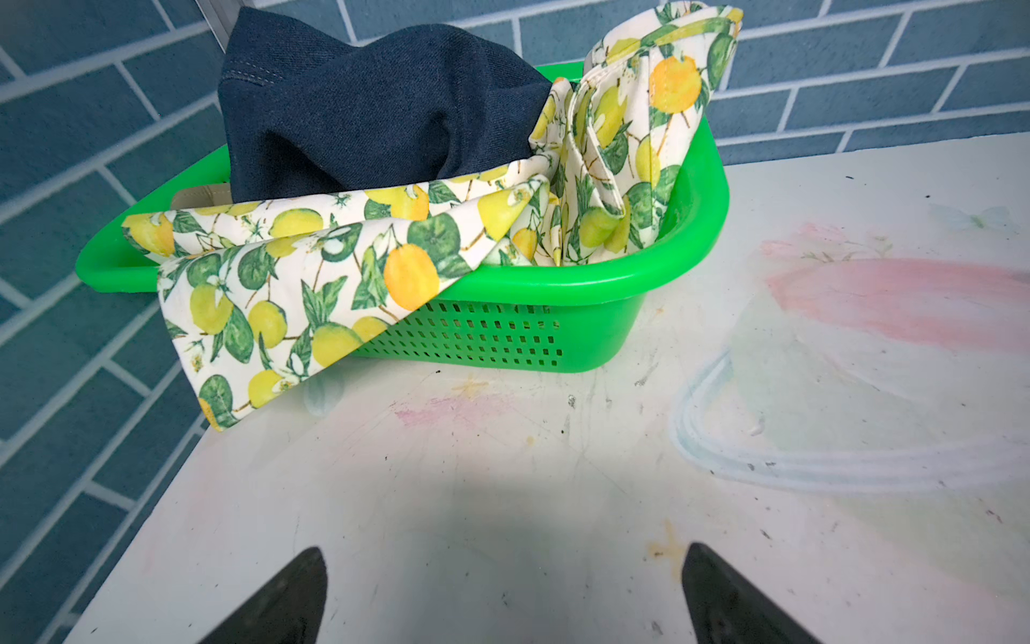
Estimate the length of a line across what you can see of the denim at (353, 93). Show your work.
Physical span: about 20.2 cm
Opposite edges: (221, 107), (540, 74)
Span in the image = sqrt((540 - 221)^2 + (107 - 74)^2) = 321 px
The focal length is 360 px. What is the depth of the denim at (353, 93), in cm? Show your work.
Depth = focal length * physical span / span in the image = 360 * 20.2 / 321 = 22.7 cm
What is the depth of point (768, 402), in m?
0.193
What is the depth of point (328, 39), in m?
0.223
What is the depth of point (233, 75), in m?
0.207
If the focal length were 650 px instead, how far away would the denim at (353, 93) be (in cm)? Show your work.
Depth = focal length * physical span / span in the image = 650 * 20.2 / 321 = 40.9 cm
